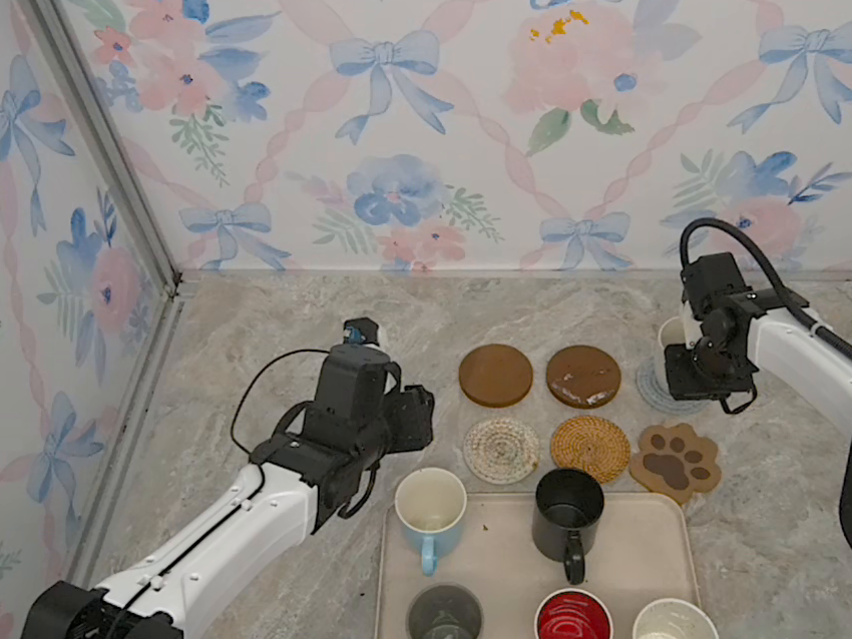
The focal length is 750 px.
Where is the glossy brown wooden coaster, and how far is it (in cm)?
(581, 377), 109.6 cm
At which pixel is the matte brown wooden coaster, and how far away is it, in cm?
(494, 374), 110.3 cm
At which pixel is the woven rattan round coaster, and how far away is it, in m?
(596, 446), 1.027 m
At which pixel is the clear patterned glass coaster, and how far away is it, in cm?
(501, 450), 101.4 cm
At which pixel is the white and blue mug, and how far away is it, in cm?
(431, 503), 87.9 cm
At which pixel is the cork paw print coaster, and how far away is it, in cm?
(672, 462), 101.0 cm
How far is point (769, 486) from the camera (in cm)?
99.1
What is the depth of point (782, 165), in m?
1.109
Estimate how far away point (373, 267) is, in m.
1.257
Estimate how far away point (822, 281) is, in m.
1.228
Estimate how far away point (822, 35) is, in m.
0.958
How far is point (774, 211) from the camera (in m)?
1.173
